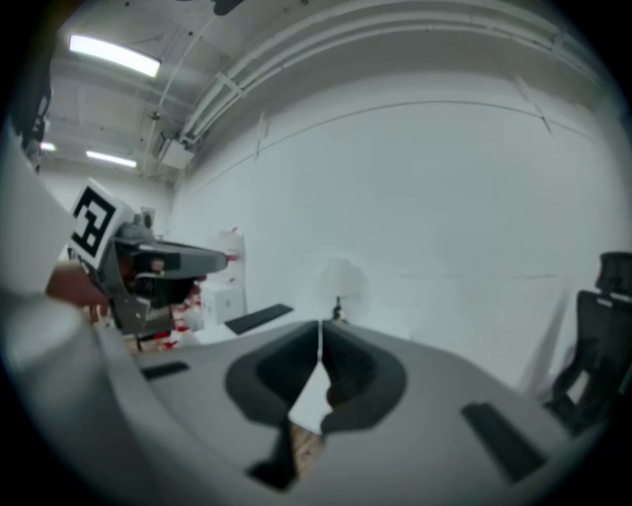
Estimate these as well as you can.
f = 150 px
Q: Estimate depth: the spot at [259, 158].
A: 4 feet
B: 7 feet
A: A
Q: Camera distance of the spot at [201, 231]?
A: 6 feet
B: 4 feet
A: A
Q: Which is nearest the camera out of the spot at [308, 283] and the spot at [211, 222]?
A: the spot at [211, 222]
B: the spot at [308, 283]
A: B
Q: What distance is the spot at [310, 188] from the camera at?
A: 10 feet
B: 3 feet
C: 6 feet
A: B
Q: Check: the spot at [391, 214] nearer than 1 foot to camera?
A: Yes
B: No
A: B
